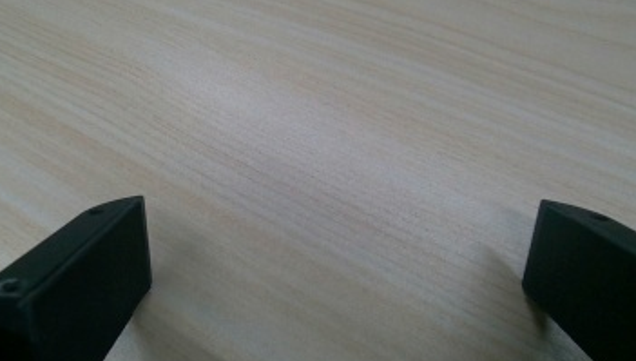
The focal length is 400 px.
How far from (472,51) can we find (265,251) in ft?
0.32

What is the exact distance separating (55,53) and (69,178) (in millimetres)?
50

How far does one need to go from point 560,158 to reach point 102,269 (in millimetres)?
122

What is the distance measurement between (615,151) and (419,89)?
2.35 inches

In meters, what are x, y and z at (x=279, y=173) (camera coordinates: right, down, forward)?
(-0.011, -0.002, 0.111)

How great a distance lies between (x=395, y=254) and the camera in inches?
4.04

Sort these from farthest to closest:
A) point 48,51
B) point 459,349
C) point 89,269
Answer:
point 48,51 > point 459,349 > point 89,269

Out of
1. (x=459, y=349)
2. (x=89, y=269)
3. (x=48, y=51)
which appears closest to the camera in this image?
(x=89, y=269)

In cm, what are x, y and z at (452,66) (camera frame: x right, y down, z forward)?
(4.4, -3.8, 13.3)

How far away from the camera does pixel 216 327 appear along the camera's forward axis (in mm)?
92

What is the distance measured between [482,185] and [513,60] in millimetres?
51

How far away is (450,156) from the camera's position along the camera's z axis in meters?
0.12

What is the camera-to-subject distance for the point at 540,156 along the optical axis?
4.67 inches

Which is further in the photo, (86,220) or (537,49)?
(537,49)

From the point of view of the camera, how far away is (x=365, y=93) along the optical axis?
0.414ft

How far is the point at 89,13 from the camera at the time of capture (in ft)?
0.45

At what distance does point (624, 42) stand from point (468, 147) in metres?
0.08

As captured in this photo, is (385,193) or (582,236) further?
(385,193)

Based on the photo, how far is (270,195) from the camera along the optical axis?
0.355 feet

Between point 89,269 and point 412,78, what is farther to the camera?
point 412,78

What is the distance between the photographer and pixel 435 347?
93mm

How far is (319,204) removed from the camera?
0.354 ft

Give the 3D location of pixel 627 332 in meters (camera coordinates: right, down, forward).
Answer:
(0.050, 0.025, 0.066)
